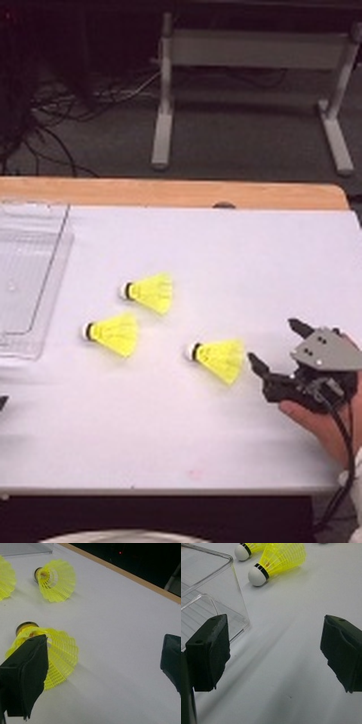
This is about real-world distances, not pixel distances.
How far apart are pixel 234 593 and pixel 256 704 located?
9.9 centimetres

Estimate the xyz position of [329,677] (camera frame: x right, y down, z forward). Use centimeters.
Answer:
(4.9, 3.8, 14.1)

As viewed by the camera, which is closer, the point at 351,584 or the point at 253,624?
the point at 253,624

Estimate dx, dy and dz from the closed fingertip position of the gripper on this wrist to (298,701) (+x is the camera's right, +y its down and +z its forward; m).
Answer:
(0.016, 0.052, 0.019)

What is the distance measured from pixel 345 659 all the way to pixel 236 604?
0.11 m

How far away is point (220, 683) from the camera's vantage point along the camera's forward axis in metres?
0.15

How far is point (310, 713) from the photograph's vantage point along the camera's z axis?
12.4 centimetres

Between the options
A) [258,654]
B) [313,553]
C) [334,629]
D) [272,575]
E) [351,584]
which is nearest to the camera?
[334,629]

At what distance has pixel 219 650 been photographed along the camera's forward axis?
0.09m

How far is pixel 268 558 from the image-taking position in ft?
0.74

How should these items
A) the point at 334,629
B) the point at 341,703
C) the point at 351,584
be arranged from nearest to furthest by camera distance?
the point at 334,629 → the point at 341,703 → the point at 351,584

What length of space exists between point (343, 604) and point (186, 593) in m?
0.17

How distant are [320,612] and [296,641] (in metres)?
0.05

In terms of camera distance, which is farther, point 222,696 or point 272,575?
point 272,575

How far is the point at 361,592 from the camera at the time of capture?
0.20m

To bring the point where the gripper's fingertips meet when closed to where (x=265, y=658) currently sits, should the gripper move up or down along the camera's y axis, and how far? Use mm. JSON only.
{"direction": "down", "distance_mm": 22}

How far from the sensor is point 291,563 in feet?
0.78

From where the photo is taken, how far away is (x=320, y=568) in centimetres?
24.9

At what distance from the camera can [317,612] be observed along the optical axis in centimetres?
19.1

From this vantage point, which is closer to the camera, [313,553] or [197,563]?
[197,563]

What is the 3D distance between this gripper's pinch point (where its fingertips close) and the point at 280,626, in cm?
7.3

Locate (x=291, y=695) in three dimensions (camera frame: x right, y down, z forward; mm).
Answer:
(16, 50, 135)

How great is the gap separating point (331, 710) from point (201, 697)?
10.9cm

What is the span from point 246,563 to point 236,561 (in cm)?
2.3

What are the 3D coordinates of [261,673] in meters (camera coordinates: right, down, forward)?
(-0.010, 0.036, 0.151)

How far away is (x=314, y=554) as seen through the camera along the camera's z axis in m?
0.28

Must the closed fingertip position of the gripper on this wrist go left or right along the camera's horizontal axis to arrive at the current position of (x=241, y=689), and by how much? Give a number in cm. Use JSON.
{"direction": "left", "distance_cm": 3.1}
